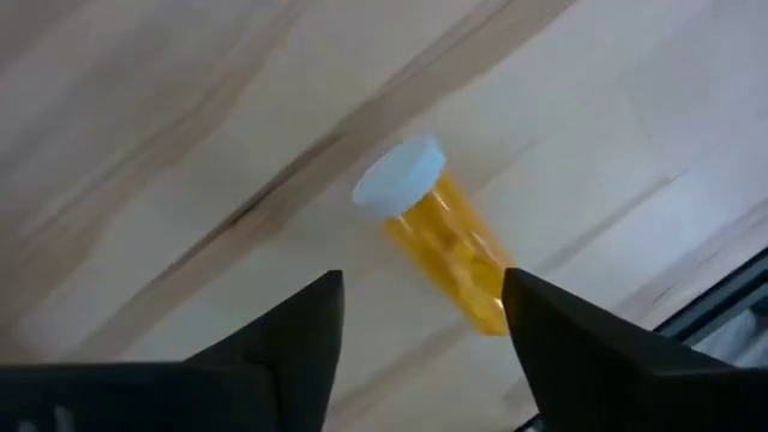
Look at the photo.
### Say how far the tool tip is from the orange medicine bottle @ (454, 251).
1.5 cm

